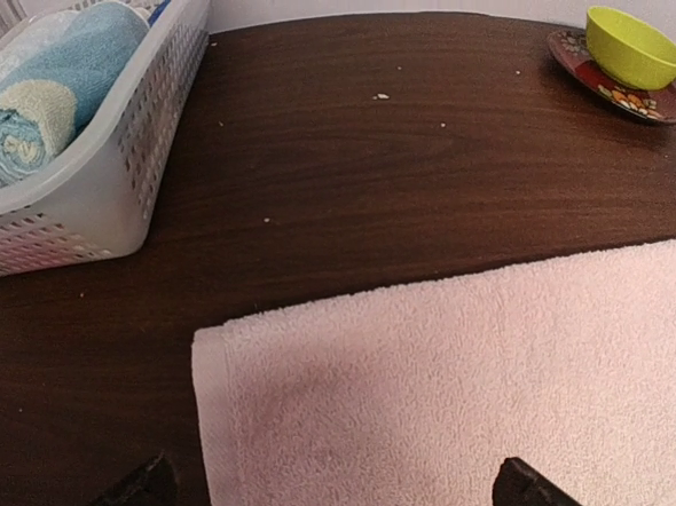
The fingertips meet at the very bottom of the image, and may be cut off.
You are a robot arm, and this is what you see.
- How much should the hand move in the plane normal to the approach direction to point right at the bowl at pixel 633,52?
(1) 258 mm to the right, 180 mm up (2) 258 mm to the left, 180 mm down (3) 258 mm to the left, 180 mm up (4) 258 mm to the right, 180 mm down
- (1)
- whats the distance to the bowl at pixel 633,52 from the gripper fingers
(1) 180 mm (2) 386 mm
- (2)
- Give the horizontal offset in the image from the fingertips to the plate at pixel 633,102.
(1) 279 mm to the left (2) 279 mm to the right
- (2)
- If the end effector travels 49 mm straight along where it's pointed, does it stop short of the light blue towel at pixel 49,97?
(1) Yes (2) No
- (1)
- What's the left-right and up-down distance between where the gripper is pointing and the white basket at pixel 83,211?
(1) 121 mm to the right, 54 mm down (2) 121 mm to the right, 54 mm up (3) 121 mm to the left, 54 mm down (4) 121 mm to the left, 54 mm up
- (4)
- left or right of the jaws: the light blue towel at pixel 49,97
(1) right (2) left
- (2)
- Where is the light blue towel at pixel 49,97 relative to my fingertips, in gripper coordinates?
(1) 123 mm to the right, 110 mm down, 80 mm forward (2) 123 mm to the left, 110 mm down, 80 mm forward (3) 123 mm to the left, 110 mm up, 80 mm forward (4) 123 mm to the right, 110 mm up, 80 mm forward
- (3)
